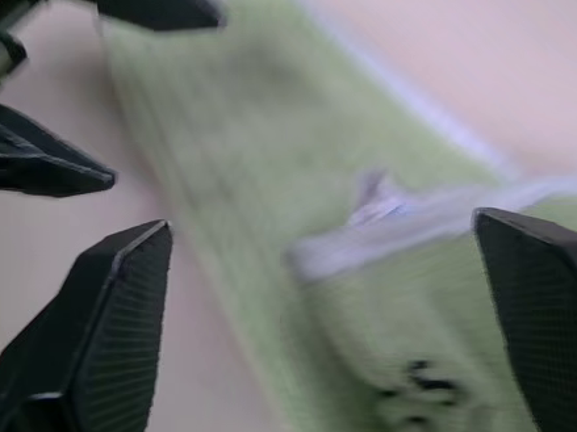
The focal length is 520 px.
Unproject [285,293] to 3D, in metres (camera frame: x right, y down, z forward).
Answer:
(-0.001, 0.026, 0.175)

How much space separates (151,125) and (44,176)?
118 millimetres

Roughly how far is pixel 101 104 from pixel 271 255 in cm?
12.7

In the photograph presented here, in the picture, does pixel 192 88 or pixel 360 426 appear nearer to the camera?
pixel 360 426

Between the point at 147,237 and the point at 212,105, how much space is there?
16.3 centimetres

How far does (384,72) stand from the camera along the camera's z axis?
0.799 feet

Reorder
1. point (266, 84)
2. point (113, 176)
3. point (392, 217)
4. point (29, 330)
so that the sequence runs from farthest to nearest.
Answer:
point (266, 84) > point (392, 217) > point (113, 176) > point (29, 330)

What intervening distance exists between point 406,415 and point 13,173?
0.375 ft

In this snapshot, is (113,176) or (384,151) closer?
(113,176)

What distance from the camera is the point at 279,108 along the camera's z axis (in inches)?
9.29

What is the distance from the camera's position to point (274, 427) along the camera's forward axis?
0.491 ft

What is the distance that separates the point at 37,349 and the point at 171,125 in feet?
0.611

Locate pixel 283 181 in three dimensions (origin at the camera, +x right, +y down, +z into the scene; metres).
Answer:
(-0.002, -0.014, 0.210)

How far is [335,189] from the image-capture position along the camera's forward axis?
0.664 ft

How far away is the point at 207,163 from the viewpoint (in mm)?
221

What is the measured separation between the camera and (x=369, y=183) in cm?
20.1

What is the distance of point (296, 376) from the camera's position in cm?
15.6

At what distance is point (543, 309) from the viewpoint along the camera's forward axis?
7.9cm

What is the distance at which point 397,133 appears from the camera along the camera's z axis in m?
0.218

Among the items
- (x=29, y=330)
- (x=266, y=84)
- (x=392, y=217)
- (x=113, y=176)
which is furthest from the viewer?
(x=266, y=84)

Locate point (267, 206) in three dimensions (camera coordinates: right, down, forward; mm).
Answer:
(-8, -4, 202)

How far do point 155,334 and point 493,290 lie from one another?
6.1 centimetres

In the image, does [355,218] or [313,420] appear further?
[355,218]
